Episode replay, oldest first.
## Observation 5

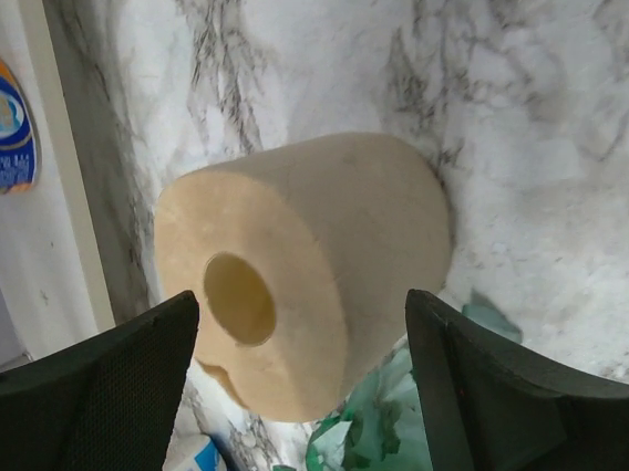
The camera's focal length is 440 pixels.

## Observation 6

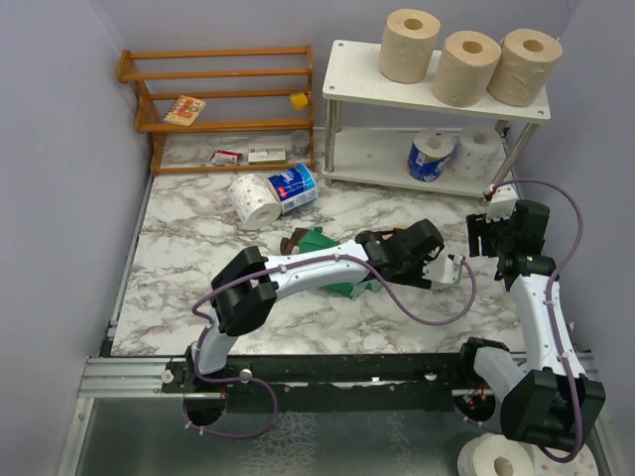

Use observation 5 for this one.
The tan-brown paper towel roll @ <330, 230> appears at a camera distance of 15 centimetres.
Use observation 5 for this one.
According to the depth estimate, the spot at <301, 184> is 16 centimetres from the camera.
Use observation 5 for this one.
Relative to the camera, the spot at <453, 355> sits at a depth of 10 centimetres.
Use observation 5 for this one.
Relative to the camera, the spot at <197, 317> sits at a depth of 15 centimetres.
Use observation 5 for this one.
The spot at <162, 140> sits 34 centimetres from the camera.
